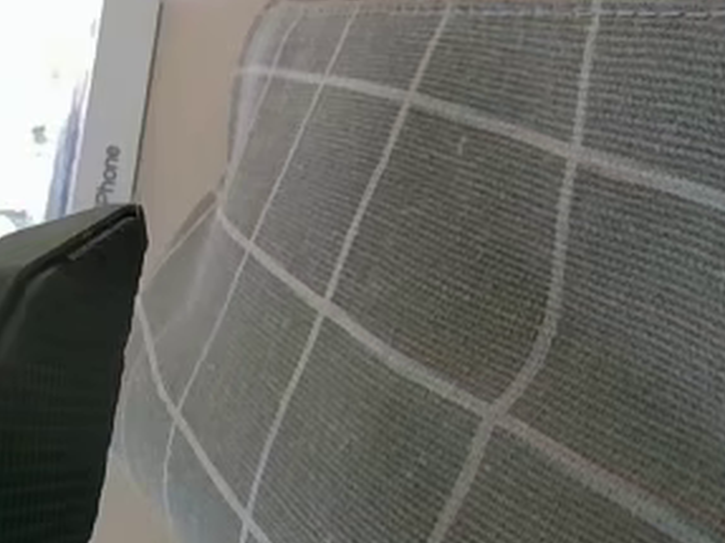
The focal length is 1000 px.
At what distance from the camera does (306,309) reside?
0.545 ft

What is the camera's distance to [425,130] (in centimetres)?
14.7

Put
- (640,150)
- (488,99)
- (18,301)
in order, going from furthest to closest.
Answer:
1. (488,99)
2. (640,150)
3. (18,301)

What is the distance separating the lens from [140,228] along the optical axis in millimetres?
102

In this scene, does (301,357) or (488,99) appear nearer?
(488,99)

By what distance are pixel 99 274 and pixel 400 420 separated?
2.27 inches

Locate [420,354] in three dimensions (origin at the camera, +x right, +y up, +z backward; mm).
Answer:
(8, -11, -136)

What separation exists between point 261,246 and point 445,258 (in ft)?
0.206

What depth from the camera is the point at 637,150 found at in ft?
0.345

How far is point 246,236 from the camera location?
0.199 metres

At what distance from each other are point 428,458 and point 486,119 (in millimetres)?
45

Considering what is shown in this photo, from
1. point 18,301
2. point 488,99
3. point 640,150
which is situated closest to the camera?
point 18,301

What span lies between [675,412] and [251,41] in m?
0.167

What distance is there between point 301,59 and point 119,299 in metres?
0.108

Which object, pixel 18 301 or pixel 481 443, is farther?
pixel 481 443

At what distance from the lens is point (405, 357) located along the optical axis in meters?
0.139

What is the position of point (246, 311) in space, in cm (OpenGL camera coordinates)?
(-2.2, -0.7, -18.8)

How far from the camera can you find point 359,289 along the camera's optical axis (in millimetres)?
153

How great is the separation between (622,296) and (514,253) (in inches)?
0.78

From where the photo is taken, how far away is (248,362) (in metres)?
0.180

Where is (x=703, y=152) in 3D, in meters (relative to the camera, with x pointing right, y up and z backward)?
(0.033, 0.012, -0.096)

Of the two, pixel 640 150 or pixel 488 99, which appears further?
pixel 488 99

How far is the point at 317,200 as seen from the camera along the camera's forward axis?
0.568 feet
